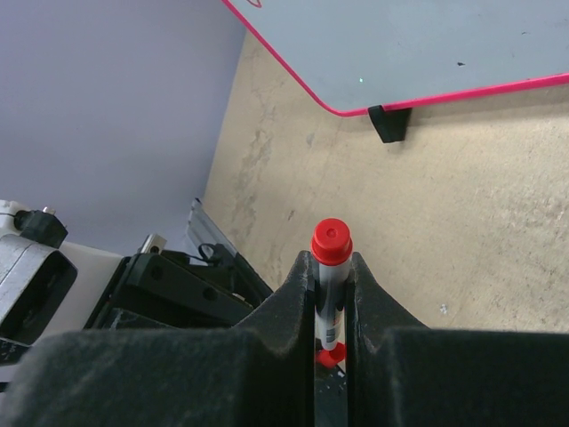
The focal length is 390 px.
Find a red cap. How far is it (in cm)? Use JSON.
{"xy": [330, 242], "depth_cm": 10.2}
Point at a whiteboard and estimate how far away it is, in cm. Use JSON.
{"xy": [382, 52], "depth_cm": 24.8}
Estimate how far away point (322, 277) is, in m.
0.109
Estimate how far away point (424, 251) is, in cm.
27.7
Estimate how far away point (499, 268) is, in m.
0.229
